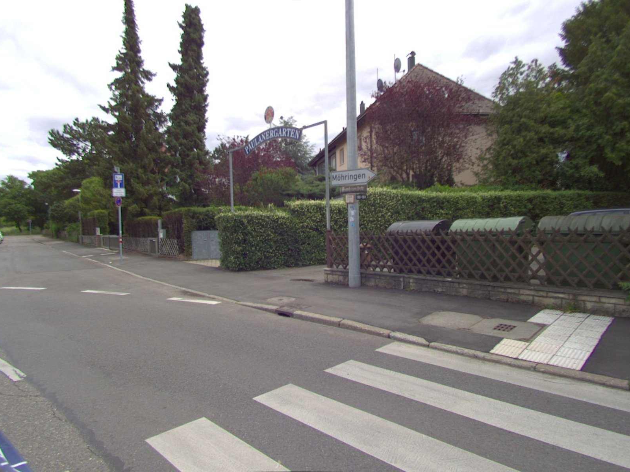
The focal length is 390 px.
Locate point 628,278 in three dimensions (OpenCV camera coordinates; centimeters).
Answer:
(442, 58, 574)

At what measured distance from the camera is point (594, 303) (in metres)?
5.94

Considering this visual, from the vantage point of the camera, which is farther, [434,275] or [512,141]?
[512,141]

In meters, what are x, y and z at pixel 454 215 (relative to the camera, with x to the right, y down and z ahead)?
(5.26, -0.77, 15.14)

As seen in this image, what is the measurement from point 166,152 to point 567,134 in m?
20.8

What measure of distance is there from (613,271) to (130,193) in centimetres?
2317

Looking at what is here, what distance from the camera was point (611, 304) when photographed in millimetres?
5819

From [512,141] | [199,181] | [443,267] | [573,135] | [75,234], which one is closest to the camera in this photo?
[443,267]

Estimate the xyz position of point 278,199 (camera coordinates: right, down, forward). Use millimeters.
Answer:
(-1777, -1689, 18658)

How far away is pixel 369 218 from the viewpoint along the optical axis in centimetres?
1403

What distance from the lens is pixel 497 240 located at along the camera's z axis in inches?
275

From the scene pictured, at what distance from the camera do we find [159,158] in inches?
945

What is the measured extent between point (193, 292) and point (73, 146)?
49640 mm

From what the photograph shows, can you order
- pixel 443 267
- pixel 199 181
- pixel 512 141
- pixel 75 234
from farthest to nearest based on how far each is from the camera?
pixel 75 234
pixel 199 181
pixel 512 141
pixel 443 267

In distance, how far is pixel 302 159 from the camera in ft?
165

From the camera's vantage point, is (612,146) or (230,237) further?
(612,146)

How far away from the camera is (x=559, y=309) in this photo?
20.1 feet

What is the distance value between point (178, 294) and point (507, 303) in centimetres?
719

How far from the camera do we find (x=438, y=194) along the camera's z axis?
48.4 ft

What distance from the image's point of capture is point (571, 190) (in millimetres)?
16377

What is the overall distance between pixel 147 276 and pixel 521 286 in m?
11.0

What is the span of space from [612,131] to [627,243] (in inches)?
567
